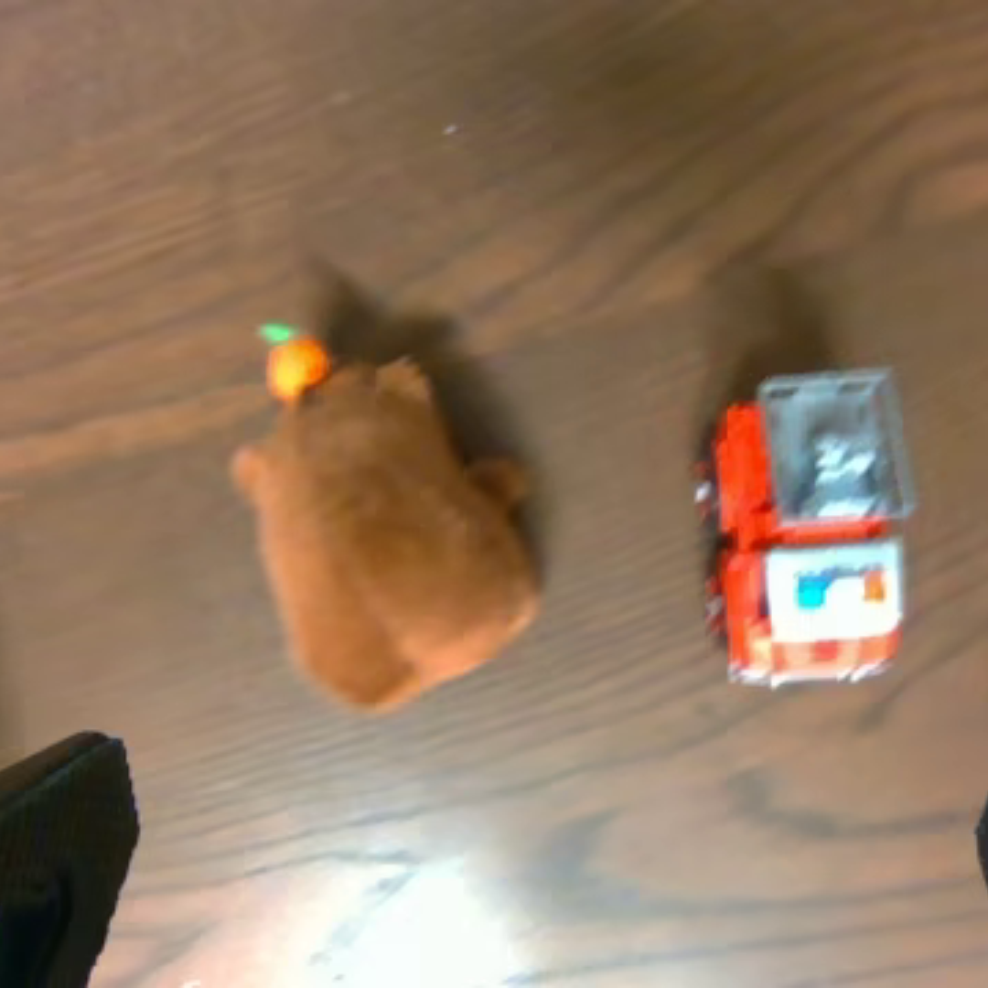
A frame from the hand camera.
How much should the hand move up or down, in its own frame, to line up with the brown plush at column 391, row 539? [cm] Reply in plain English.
The gripper should go 5 centimetres down.
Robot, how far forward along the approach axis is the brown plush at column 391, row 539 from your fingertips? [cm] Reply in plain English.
About 16 centimetres along the axis.
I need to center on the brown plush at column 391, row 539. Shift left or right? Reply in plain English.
The brown plush at column 391, row 539? left.
